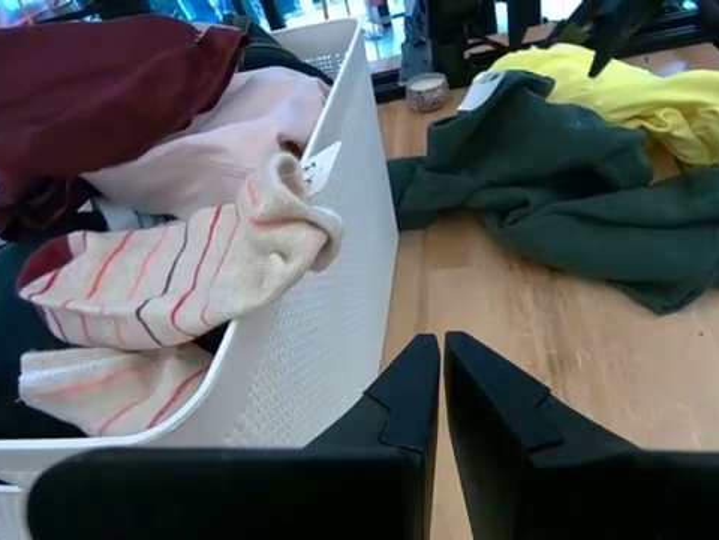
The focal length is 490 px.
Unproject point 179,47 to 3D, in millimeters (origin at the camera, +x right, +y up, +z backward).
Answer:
(-99, 122, -274)

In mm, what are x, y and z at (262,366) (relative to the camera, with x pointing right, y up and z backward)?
(-39, -39, -201)

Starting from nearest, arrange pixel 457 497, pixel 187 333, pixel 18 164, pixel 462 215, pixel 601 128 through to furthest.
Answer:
pixel 187 333
pixel 18 164
pixel 457 497
pixel 601 128
pixel 462 215

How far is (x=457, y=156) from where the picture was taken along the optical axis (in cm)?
46.8

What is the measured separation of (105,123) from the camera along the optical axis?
260mm

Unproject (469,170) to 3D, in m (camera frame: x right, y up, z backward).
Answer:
(0.107, 0.097, -0.466)

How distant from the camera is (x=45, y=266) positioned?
0.230 m

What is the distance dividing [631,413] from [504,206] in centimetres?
21.0

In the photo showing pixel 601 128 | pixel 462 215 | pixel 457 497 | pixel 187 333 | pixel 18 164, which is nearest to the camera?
pixel 187 333

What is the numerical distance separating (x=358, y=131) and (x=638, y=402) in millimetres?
282

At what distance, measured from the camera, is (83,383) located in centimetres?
20.3

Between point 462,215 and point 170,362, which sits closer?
point 170,362

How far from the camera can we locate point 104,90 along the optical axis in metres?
0.268

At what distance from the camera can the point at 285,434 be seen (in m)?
0.223

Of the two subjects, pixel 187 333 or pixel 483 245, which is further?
pixel 483 245

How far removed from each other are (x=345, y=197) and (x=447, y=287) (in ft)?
0.594

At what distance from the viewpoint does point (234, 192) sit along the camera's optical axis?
0.267 meters

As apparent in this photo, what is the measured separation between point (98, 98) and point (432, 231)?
1.116ft

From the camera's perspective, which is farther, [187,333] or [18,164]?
[18,164]

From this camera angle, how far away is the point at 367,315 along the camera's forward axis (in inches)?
14.91

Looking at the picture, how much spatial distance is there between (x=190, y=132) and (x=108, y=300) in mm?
126

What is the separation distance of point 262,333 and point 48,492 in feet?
0.538

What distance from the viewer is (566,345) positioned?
0.379m
